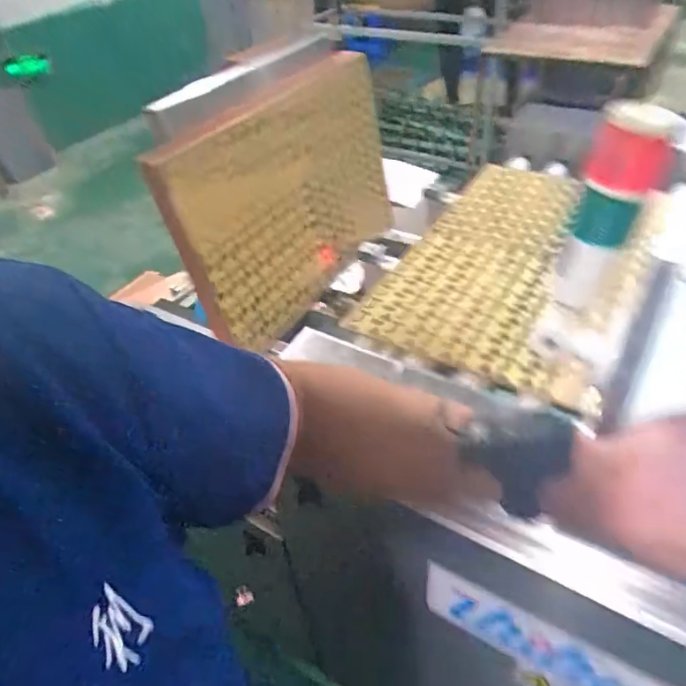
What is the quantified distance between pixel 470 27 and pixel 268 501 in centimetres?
272.4

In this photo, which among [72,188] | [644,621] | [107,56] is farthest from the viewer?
[107,56]

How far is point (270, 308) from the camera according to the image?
105.2 centimetres

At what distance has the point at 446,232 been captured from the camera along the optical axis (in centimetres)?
98.5

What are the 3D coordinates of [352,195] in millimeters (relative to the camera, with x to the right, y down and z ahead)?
(21, -329, 1230)

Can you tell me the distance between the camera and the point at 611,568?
1.609 feet

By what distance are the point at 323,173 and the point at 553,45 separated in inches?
69.05

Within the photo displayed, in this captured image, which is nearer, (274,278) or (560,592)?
(560,592)

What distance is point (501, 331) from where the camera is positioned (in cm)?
77.9

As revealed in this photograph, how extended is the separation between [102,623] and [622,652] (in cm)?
50.6

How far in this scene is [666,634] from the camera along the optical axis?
46.8cm

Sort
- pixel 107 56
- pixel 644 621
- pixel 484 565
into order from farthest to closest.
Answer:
pixel 107 56
pixel 484 565
pixel 644 621

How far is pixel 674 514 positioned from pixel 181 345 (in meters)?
0.325

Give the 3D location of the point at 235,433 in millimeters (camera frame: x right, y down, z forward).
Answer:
(-74, 63, 381)

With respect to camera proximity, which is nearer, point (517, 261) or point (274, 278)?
point (517, 261)

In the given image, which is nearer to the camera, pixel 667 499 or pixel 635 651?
pixel 667 499

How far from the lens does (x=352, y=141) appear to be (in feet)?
3.900

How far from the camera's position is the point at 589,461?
36.2cm

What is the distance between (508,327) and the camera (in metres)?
0.784

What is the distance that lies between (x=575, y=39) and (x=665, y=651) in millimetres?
2441

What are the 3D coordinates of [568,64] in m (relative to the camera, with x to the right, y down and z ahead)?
(0.985, -1.213, 2.400)

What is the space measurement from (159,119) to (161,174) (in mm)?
122

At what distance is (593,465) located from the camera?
1.186 feet
